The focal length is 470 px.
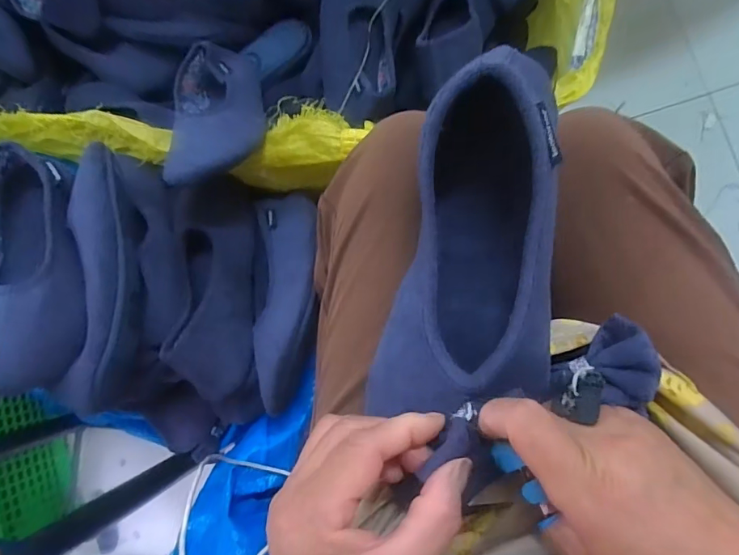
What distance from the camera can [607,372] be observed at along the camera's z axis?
0.258m

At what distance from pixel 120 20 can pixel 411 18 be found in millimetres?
416

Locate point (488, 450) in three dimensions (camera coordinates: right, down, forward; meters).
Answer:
(0.061, 0.089, 0.241)

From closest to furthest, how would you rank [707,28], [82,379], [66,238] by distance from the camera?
[82,379] < [66,238] < [707,28]

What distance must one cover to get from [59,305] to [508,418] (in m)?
0.373

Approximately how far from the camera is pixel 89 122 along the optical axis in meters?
0.569

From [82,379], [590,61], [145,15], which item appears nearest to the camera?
[82,379]

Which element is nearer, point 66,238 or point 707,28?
point 66,238

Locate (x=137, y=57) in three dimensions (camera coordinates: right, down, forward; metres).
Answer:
(-0.339, -0.322, 0.683)

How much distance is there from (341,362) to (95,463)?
2.448 ft

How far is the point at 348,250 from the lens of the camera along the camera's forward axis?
32.0 centimetres

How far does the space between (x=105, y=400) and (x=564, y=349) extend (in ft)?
1.241

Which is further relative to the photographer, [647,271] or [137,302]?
[137,302]

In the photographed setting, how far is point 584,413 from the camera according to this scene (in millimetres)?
218

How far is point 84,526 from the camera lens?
0.418 meters

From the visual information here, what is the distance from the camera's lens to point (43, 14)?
63.4 cm

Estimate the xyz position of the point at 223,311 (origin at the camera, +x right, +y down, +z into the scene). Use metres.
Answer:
(-0.143, 0.033, 0.459)

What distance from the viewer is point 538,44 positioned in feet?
2.310

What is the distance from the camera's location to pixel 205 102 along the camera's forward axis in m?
0.594

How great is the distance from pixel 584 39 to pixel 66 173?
1.803ft

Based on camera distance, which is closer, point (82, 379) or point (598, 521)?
point (598, 521)

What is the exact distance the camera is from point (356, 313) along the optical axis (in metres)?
0.308

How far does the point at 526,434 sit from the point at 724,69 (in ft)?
2.829
